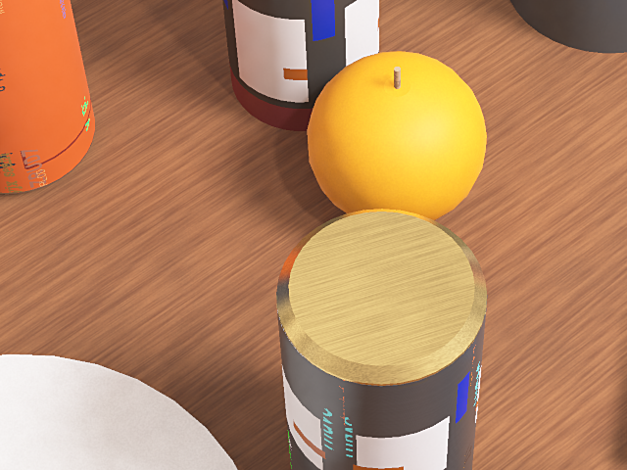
**Question:** What's the camera depth reading for pixel (65, 80)? In millimetres, please. Just the number.
**Answer:** 689

**Question:** Tell me the distance from the camera to pixel (56, 403). In millimetres, please. Just the number.
**Answer:** 652

**Question:** Using depth, how far is the can at (381, 345) from pixel (299, 67)? In millimetres, please. Just the number.
**Answer:** 202

**Question:** Measure the straight-line distance from pixel (195, 76) to pixel (65, 80). In millimetres, please. Just the number.
**Answer:** 85

**Question:** Could you check which is nearer to the camera, the can at (381, 345) or pixel (361, 15)?
**Answer:** can at (381, 345)

**Question:** If I'm looking through this camera, how far away is pixel (267, 6)? In millimetres, please. Just the number.
**Answer:** 680

**Question:** Can you tell how far pixel (299, 67) is from the camera? In millimetres, please. Just the number.
**Answer:** 706

**Question:** pixel (195, 76) further than 1500 mm from cam
(yes/no)
**Answer:** no

